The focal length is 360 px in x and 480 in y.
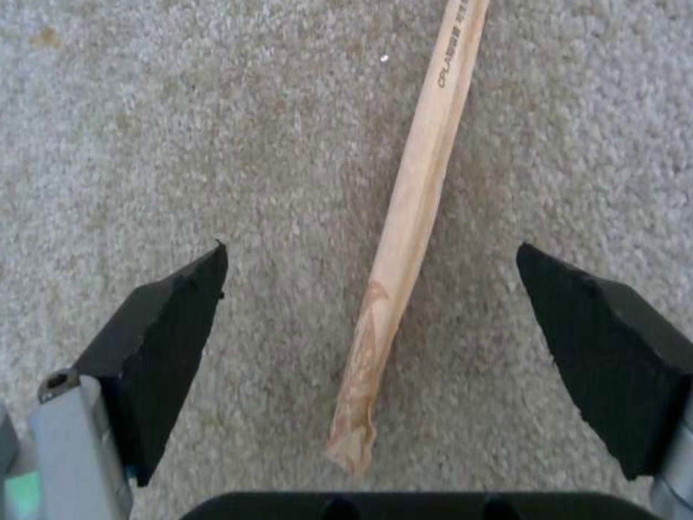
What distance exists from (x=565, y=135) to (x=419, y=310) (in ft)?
0.247

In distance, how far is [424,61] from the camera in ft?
0.484

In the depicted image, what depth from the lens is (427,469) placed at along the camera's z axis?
128 millimetres

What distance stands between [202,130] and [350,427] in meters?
0.115

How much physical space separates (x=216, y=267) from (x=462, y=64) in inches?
4.02

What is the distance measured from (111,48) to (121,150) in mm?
41

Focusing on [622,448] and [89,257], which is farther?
[89,257]

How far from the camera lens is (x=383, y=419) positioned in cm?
13.3

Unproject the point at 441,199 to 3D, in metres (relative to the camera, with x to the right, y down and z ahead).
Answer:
(0.037, -0.018, 0.140)

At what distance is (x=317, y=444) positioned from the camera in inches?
5.30

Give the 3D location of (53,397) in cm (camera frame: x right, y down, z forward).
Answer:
(-5.2, 1.8, 6.2)

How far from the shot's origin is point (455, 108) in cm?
13.0

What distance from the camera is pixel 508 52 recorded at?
143mm

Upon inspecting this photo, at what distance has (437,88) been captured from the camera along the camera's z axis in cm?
12.8

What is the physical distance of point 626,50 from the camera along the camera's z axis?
0.449 feet

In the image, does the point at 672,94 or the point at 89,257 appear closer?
the point at 672,94
